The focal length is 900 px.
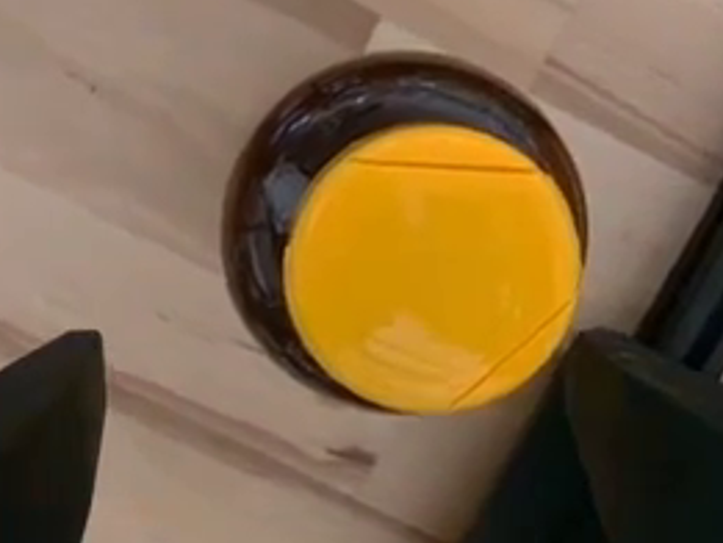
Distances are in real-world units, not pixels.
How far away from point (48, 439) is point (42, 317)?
20.5 centimetres

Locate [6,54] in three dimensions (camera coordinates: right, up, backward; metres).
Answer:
(-0.108, 0.066, -0.259)

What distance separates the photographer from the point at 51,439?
0.083 m

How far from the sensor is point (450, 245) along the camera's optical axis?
0.146 meters

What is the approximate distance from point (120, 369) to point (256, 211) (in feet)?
0.431

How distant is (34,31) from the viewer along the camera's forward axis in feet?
0.847

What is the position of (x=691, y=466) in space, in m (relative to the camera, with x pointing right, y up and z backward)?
(0.030, -0.018, -0.087)

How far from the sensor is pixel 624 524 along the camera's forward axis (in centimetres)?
10.0

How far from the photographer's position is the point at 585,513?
28.4 cm

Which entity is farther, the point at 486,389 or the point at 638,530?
the point at 486,389

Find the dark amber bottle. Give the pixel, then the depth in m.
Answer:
[408,253], 0.145 m

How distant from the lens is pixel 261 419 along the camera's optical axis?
0.290 meters

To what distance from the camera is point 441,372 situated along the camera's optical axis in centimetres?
14.9

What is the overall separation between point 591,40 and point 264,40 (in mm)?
99

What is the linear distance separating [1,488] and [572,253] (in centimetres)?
10.1

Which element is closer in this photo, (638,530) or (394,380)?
(638,530)

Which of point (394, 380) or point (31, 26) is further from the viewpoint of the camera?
point (31, 26)

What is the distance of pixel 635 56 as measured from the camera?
27.9cm
